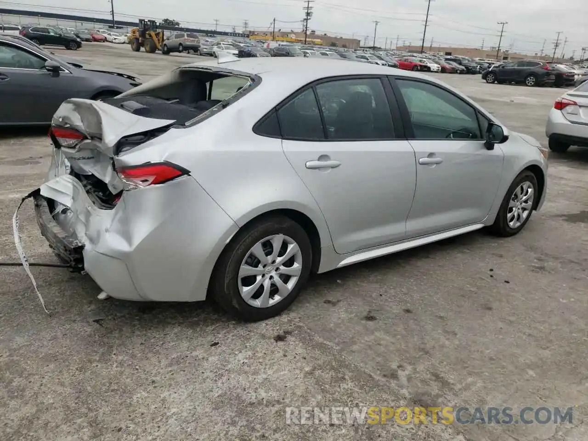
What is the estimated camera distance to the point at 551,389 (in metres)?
2.60

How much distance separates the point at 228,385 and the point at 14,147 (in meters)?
6.54

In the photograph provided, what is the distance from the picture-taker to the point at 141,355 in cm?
271

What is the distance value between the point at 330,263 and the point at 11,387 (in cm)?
197

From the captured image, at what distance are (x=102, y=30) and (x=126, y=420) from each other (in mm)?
79969

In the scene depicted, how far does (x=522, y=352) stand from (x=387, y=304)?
0.88 meters

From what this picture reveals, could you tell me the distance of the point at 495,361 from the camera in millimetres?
2812

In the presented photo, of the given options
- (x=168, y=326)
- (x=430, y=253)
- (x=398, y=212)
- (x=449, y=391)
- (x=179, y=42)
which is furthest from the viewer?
(x=179, y=42)

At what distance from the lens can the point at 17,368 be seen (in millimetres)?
2562

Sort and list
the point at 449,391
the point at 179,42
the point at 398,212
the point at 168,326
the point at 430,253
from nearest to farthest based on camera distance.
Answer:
the point at 449,391
the point at 168,326
the point at 398,212
the point at 430,253
the point at 179,42

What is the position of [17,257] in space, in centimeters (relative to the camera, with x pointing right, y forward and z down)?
(-213, 377, 28)

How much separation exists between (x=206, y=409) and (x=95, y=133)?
1.64 meters

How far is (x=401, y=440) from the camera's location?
2227 mm

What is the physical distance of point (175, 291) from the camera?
273 centimetres

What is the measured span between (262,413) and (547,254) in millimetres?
3256

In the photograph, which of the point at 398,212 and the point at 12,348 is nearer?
the point at 12,348

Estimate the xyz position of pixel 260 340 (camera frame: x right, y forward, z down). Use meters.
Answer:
(-0.20, 2.90, 0.71)

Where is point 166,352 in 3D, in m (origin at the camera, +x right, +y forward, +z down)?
(-0.72, 2.75, 0.74)

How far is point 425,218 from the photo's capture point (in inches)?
150

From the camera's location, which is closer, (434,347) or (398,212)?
(434,347)

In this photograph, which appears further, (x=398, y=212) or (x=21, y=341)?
(x=398, y=212)

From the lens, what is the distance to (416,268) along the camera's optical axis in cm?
397

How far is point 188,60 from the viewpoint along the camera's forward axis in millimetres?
35594
